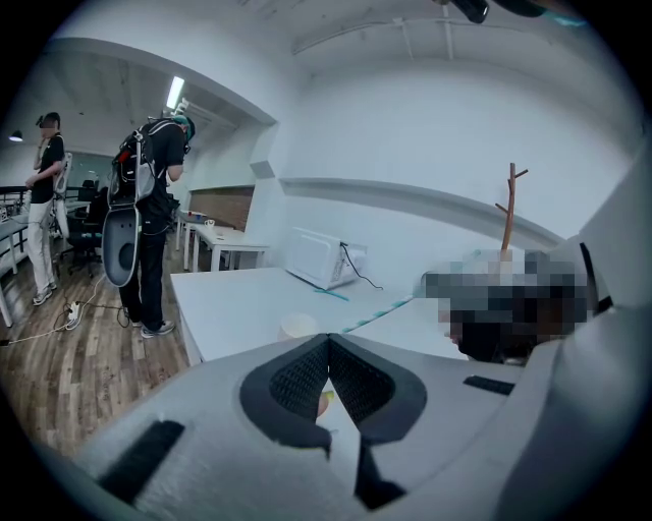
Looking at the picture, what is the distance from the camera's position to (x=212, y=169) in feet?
9.338

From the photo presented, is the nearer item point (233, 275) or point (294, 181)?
point (233, 275)

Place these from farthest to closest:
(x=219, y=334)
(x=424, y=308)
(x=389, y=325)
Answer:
1. (x=424, y=308)
2. (x=389, y=325)
3. (x=219, y=334)

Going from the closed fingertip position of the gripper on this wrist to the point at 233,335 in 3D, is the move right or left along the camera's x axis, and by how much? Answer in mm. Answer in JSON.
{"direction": "left", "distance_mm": 219}

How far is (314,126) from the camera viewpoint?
130.7 cm

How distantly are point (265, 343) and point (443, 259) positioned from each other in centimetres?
115.1

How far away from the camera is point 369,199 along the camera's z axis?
1189 millimetres

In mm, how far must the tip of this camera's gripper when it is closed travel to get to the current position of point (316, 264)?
604

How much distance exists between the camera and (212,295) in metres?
0.409

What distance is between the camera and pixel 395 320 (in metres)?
0.588

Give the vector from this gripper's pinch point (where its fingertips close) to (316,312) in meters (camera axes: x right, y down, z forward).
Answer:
(-0.042, 0.128, 0.397)

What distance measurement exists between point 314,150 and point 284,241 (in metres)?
1.002

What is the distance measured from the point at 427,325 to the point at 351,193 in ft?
3.693

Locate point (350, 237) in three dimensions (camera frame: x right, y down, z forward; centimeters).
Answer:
(20.7, -18.9, 127.5)

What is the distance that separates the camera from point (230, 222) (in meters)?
2.445

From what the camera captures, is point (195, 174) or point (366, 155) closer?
point (366, 155)

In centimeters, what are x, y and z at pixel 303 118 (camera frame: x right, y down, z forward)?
(-26.8, -163.3, 138.6)

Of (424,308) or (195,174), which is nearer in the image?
(424,308)

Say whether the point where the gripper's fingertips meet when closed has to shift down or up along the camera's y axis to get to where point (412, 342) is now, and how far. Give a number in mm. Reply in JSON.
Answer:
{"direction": "down", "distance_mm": 227}

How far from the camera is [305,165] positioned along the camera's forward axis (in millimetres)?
1355

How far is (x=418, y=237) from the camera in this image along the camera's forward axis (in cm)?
100.9

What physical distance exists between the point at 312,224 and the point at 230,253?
4.564 ft

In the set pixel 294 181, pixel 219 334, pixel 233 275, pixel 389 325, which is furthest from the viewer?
pixel 294 181

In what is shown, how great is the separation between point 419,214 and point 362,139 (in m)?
0.771

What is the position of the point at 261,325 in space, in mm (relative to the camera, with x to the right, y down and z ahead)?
(-170, 171, 367)

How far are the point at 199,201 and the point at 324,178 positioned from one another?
4.429 meters

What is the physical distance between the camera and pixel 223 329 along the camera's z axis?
30.4cm
